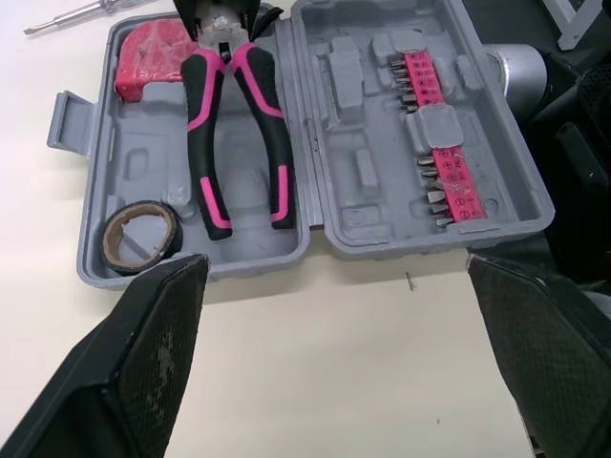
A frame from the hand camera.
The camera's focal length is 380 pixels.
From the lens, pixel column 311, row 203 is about 205 mm away.
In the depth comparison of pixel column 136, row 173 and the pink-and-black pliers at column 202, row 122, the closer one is the pink-and-black pliers at column 202, row 122.
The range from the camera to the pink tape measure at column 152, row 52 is 252 mm.
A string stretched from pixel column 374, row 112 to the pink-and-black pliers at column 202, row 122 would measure 109 mm.
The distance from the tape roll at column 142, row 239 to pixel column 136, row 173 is 46 mm.
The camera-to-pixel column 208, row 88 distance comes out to 191 mm.
